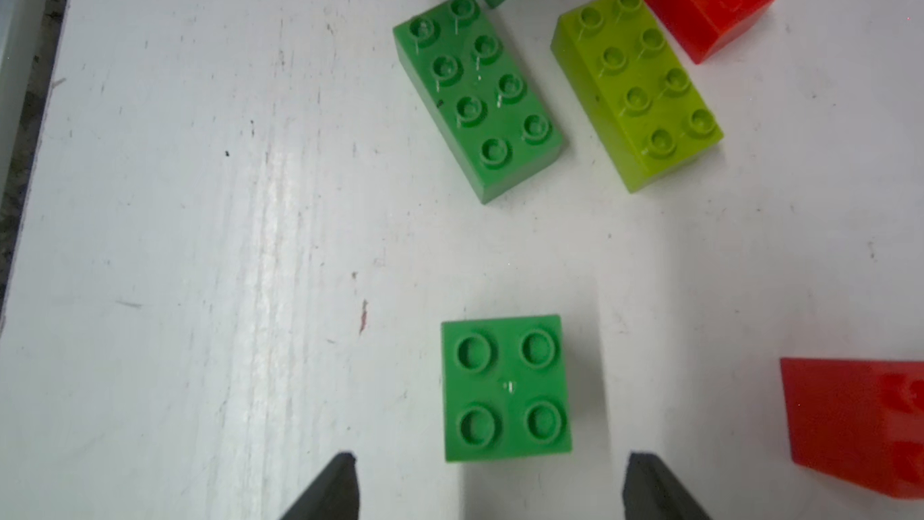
Input: Listing them left to right as the camera sees them, which should I name first, the small red square brick near (896, 426) or the small green square brick near (506, 388)?
A) the small red square brick B) the small green square brick
Output: B
Input: Which side edge of the frame is the small red square brick near (896, 426) closest to: right or left?
A) left B) right
Output: B
